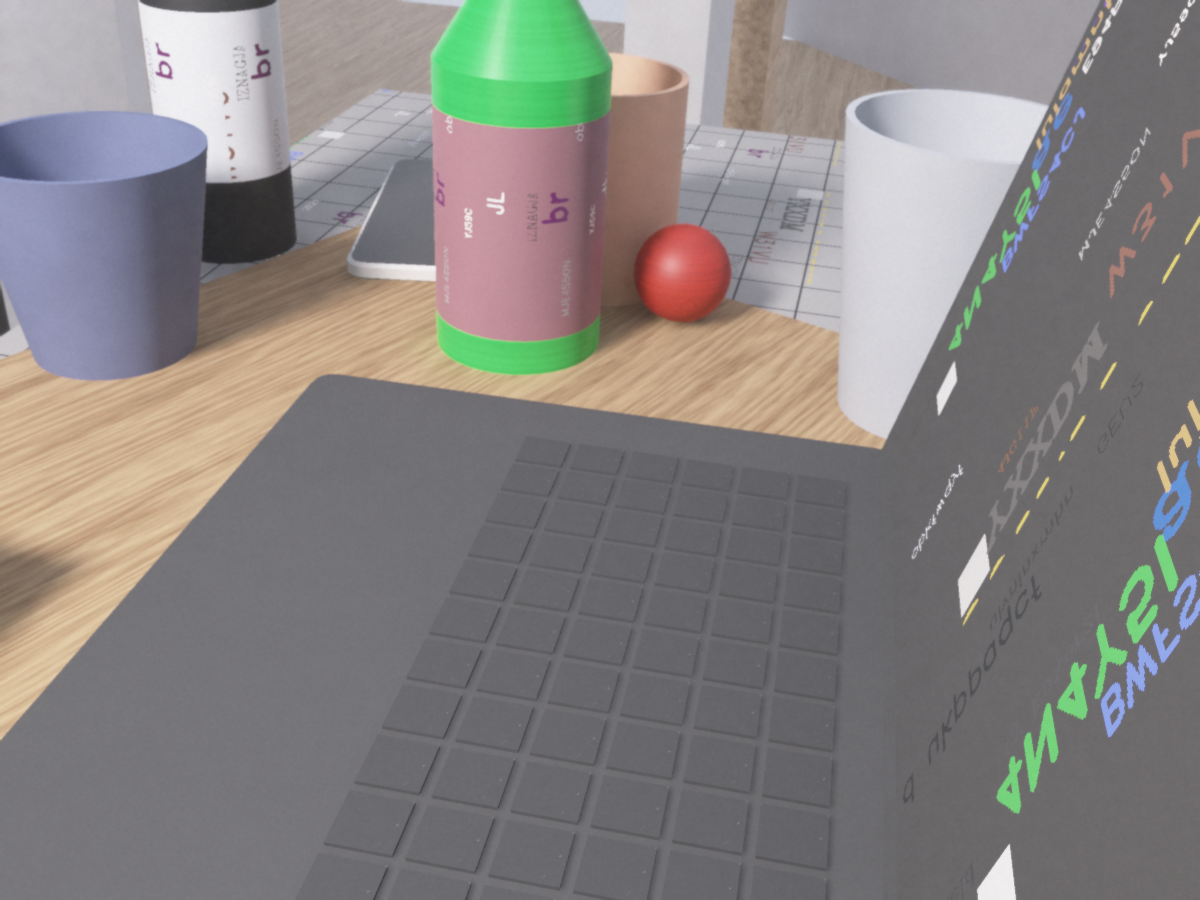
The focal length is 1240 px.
1. Is the ball at (682, 272) nearer the camera than the spot at pixel (187, 683) is? (yes/no)
No
2. distance from camera to the spot at pixel (648, 545)?
38.3 centimetres
3. Could you estimate how far the spot at pixel (489, 196) is from the camera?
46.6 centimetres
4. For this image, is the camera closer to the spot at pixel (297, 440) or not, when compared with the spot at pixel (157, 777)? (yes/no)
No
5. Is the spot at pixel (621, 501) further back in the scene than the spot at pixel (89, 343)? (yes/no)
No
6. how far away is the cup at (103, 239) from the camera in this shot
44.6 centimetres
